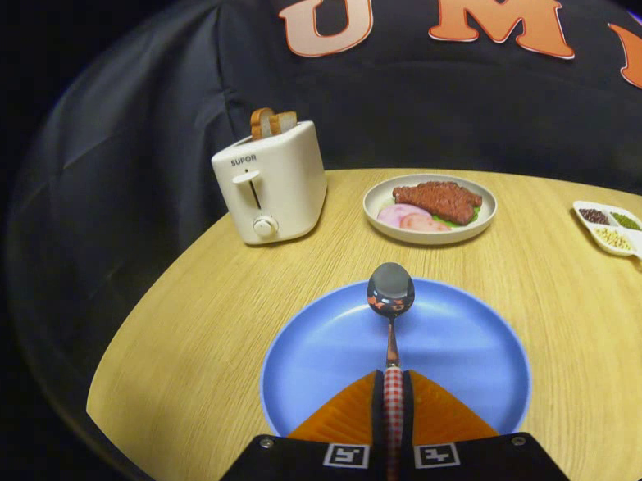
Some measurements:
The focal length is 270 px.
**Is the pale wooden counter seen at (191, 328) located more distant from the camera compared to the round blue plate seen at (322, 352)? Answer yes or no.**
yes

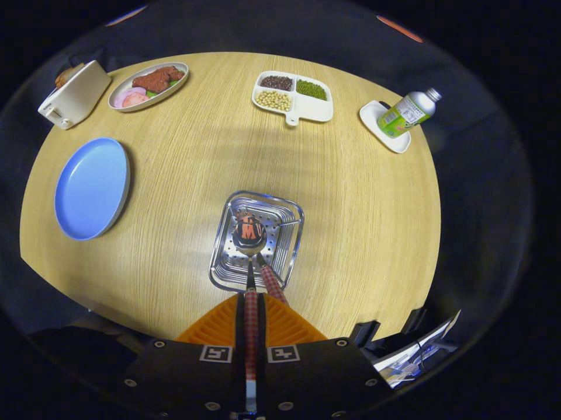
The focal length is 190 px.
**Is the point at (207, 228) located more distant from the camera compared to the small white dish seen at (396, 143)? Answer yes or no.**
no

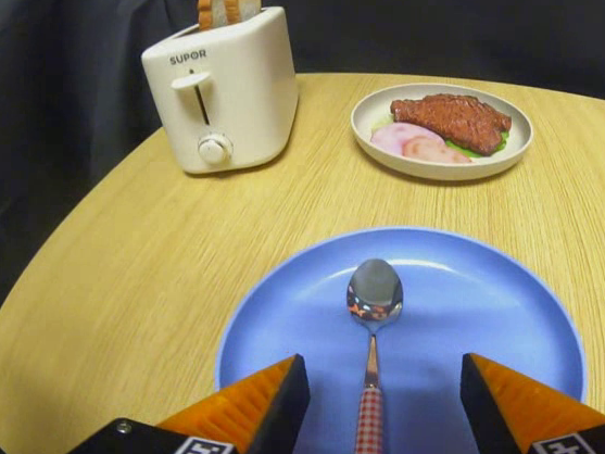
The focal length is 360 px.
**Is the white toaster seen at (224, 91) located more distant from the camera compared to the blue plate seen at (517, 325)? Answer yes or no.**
yes

